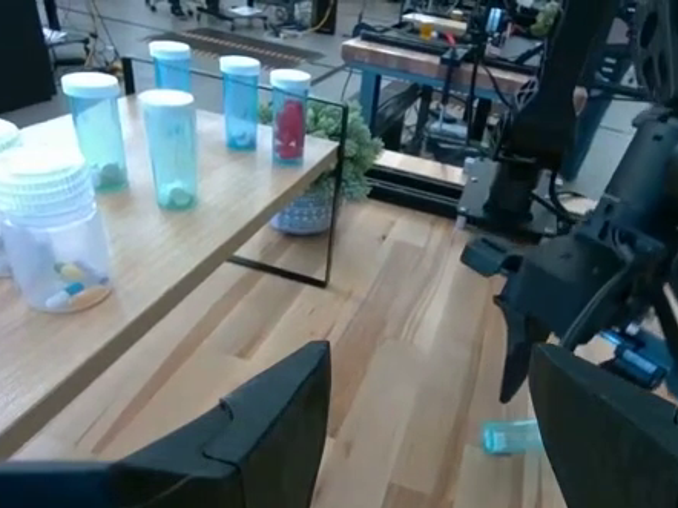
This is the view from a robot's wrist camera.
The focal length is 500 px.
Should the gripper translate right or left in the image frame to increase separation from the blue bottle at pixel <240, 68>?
right
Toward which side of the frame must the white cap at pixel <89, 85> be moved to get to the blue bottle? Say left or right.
right
